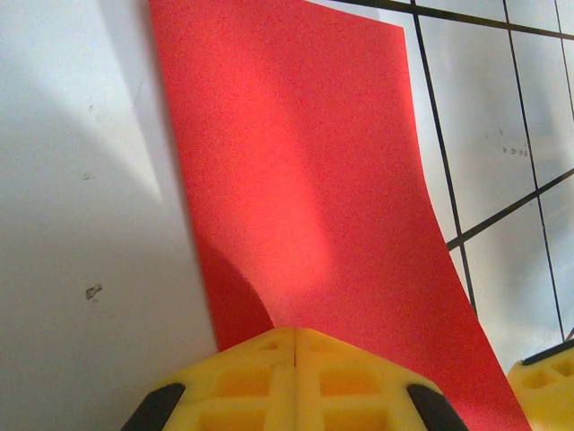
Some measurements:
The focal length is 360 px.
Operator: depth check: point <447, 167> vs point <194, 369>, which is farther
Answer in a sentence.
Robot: In this photo, of point <447, 167> and point <194, 369>, the more distant one is point <447, 167>.
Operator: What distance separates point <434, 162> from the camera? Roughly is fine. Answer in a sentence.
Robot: Point <434, 162> is at a depth of 6 inches.
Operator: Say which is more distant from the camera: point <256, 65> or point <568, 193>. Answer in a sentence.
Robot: Of the pair point <256, 65> and point <568, 193>, the one farther out is point <568, 193>.
